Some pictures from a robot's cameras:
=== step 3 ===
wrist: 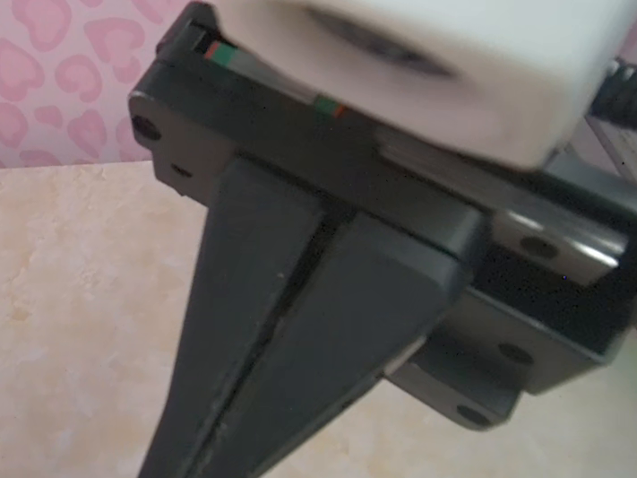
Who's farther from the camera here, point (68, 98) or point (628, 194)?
Point (68, 98).
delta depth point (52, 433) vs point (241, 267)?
About 29.5 centimeters.
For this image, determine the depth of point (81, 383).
About 44.6 centimeters.
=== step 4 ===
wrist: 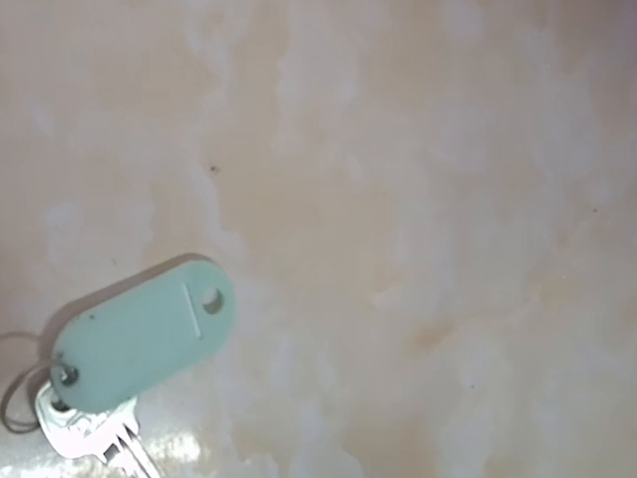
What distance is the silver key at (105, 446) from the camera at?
About 13.3 centimeters.
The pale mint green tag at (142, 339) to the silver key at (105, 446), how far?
About 2.5 centimeters.
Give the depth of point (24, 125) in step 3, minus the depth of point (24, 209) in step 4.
59.7 centimeters.
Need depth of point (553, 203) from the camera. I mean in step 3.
About 12.8 centimeters.
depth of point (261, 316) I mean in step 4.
About 16.0 centimeters.
